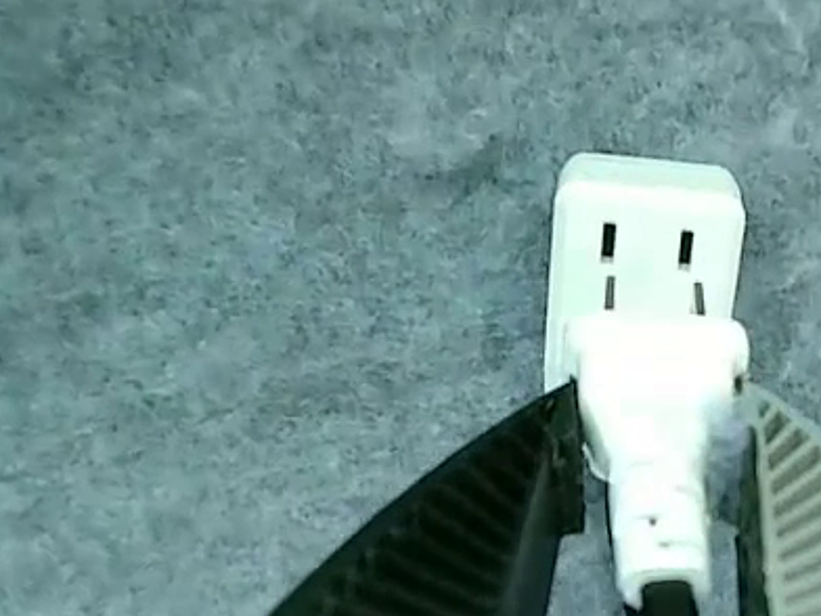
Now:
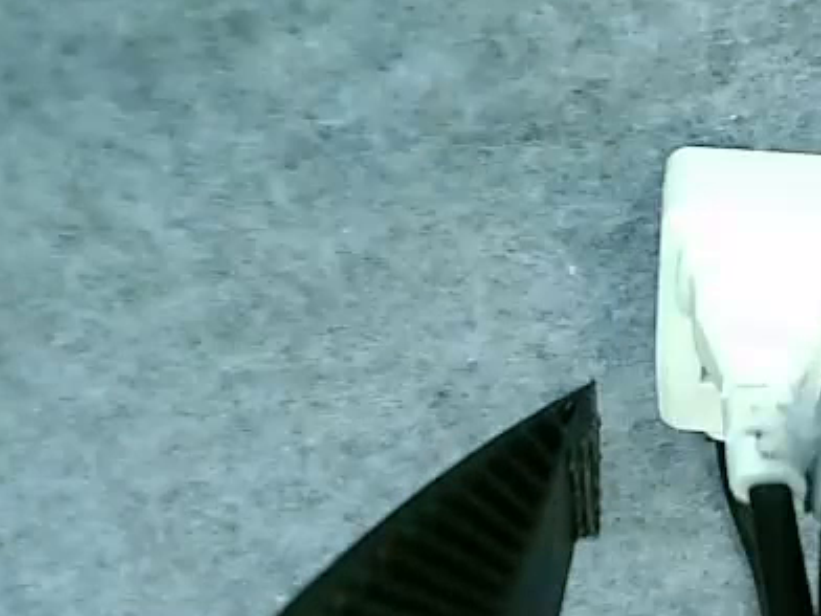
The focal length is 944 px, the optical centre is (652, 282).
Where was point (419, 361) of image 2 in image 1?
out of view
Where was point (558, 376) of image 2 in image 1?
out of view
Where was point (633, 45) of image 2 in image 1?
[418, 333]
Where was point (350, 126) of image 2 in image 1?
[170, 396]
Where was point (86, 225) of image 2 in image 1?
out of view
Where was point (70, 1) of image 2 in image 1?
out of view
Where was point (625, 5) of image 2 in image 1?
[411, 301]
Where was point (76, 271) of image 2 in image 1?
out of view
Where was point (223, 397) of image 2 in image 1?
out of view
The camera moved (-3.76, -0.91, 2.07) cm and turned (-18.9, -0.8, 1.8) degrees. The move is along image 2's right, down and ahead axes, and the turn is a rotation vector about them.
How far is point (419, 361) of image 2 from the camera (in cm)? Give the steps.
Match in image 1: out of view, so can't triangulate
Depth ~ 17.7 cm
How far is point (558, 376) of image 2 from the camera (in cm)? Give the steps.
Match in image 1: out of view, so can't triangulate
Depth ~ 17.9 cm
